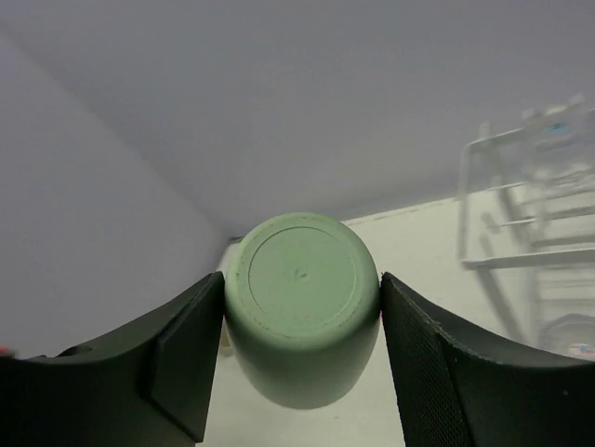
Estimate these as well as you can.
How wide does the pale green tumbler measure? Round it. ~0.05 meters
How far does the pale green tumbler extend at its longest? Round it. ~0.08 meters
